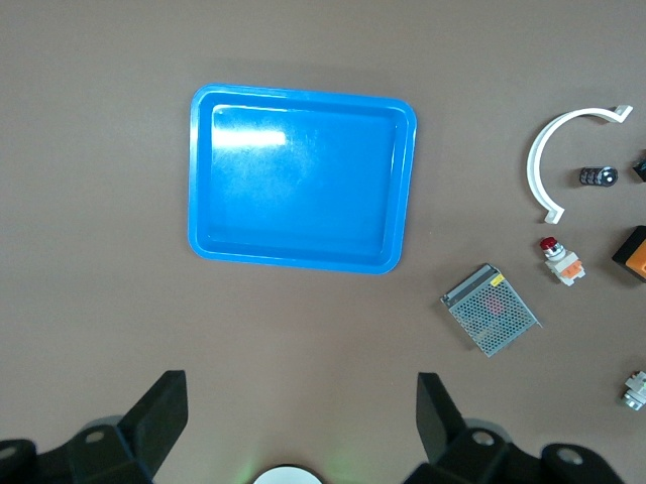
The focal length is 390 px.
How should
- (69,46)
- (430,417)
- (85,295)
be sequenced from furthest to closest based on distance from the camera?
1. (85,295)
2. (69,46)
3. (430,417)

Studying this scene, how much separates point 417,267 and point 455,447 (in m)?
0.557

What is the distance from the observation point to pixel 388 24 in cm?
57.4

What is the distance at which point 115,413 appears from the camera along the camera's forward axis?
2.315ft

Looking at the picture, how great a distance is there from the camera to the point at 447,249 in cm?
64.0

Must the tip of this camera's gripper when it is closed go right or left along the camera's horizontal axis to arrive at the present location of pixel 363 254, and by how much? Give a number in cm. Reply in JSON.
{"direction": "right", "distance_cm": 7.1}

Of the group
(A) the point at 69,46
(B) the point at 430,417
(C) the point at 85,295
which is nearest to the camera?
(B) the point at 430,417

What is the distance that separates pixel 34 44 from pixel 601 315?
3.285ft

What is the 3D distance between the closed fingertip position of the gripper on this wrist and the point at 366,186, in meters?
0.487

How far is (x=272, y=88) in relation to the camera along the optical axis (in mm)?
593

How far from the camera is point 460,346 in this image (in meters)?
0.673

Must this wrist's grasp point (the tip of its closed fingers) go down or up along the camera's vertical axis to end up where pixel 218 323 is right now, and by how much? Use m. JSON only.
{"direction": "down", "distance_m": 0.069}

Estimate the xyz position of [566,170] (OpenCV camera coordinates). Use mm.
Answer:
(380, -119, 614)

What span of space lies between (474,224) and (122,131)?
57.8 cm

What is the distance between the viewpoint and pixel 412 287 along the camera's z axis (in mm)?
653

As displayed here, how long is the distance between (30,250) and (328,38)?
1.942 ft

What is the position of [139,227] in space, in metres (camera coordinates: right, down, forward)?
(-0.305, -0.031, 0.637)

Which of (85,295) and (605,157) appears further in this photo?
(85,295)

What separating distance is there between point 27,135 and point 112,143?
134 millimetres

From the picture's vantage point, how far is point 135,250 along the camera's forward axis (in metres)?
0.645

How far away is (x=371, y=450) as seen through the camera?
715 mm

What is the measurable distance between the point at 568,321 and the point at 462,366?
195mm

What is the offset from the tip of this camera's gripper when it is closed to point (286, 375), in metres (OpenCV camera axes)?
(-0.060, 0.165, 0.522)

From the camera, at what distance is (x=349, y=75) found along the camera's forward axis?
1.930 ft

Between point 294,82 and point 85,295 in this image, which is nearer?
point 294,82

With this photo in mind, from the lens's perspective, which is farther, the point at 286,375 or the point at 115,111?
the point at 286,375

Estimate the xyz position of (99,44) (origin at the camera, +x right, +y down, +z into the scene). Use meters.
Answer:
(-0.341, -0.303, 0.583)
